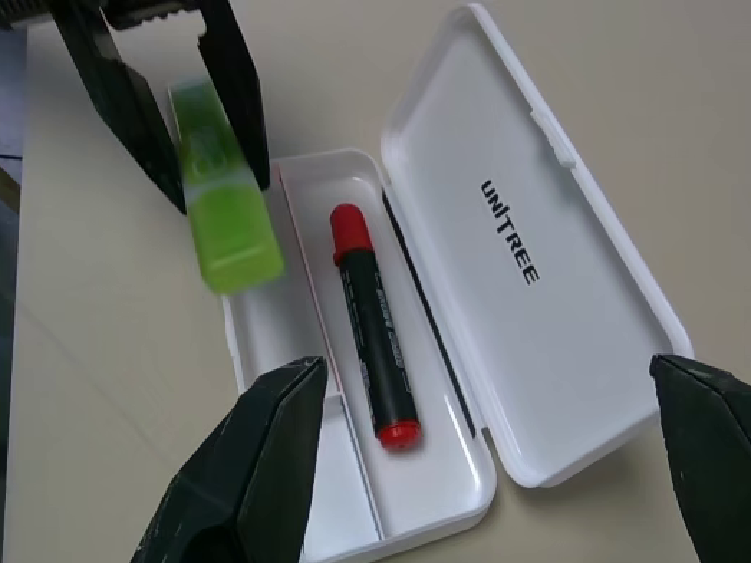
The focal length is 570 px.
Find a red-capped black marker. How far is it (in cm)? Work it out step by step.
Position in the image: (371, 329)
Opposite edges: (354, 332), (391, 323)
Size in pixels = √((391 − 354)² + (332 − 323)²) = 38 px
Actual size ≈ 1.6 cm
Distance = focal length × actual size / size in pixels = 570 × 1.6 / 38 = 24.0 cm
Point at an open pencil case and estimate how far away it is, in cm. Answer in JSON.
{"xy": [353, 374], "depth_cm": 23.2}
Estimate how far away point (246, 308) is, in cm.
24.1
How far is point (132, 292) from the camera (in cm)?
24.3
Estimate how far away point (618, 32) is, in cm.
39.2
